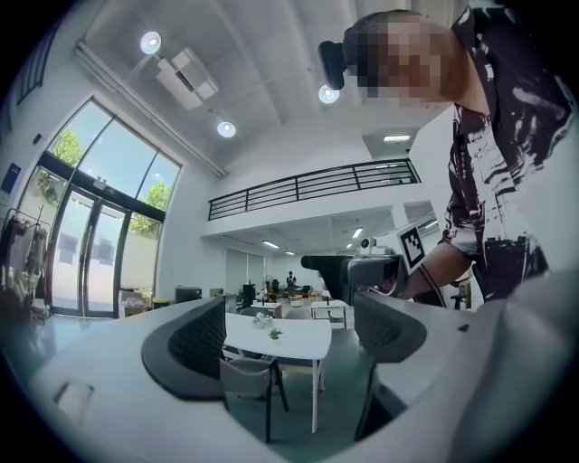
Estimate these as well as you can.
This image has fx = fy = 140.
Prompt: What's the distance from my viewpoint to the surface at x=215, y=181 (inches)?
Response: ~202.6 inches

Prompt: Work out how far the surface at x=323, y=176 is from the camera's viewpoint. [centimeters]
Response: ~363.2 centimeters

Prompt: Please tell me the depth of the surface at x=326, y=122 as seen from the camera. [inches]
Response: ~163.5 inches

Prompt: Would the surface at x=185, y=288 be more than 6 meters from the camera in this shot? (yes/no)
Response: no

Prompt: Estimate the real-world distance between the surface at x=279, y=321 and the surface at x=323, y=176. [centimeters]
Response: ~358.2 centimeters

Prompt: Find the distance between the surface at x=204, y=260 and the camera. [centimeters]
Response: ~427.4 centimeters

